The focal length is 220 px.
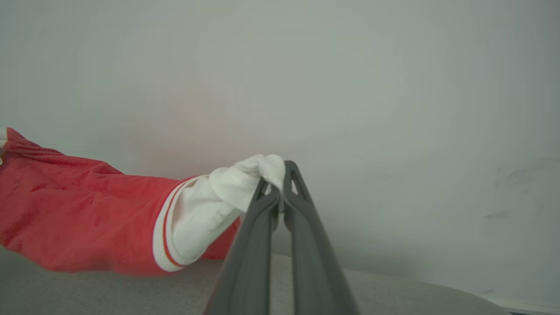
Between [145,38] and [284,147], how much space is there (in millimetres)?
246

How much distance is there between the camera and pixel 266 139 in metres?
0.342

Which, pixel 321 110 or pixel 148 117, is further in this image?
pixel 148 117

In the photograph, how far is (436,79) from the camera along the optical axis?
0.857ft

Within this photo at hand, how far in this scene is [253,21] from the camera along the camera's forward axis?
9.90 inches

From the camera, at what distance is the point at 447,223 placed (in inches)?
15.54

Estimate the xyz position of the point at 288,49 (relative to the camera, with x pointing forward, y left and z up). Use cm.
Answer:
(26.5, -1.2, 13.1)

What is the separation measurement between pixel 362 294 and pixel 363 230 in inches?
7.07

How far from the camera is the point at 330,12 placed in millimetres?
237

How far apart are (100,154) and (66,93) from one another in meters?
0.124

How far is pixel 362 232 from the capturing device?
17.28 inches

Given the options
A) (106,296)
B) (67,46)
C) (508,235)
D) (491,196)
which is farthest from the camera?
(508,235)

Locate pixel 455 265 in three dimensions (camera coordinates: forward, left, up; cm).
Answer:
(46.3, -39.6, -25.1)

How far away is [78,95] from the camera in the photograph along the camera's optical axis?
34.0 centimetres

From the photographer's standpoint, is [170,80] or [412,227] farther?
[412,227]

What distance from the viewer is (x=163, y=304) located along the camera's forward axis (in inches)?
9.37

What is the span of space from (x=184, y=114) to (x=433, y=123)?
14.41 inches

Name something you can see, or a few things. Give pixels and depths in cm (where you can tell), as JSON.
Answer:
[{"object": "plain pale wall", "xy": [350, 88], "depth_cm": 28.1}, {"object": "striped band", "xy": [164, 238]}, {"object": "garment", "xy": [79, 210]}]
